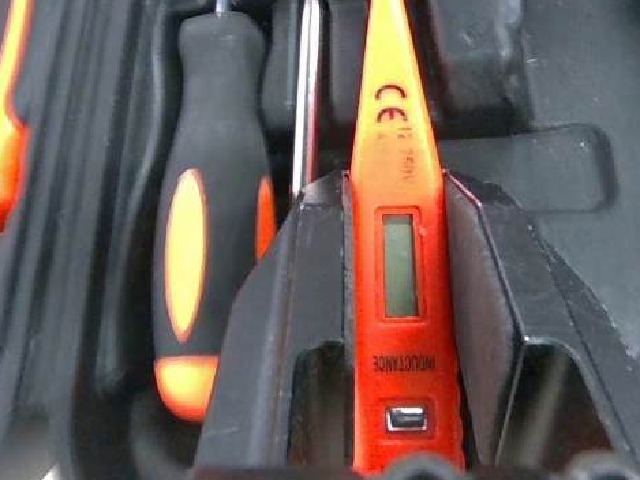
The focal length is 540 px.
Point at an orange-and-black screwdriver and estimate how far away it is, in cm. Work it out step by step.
Pixel: (408, 398)
Endpoints: (351, 193), (443, 191)
Size in pixels = sqrt((443 - 351)^2 + (193 - 191)^2) = 92 px
Actual size ≈ 1.5 cm
Distance = focal length * actual size / size in pixels = 540 * 1.5 / 92 = 8.8 cm
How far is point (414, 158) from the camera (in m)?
0.093
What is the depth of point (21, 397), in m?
0.098
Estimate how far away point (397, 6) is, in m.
0.109
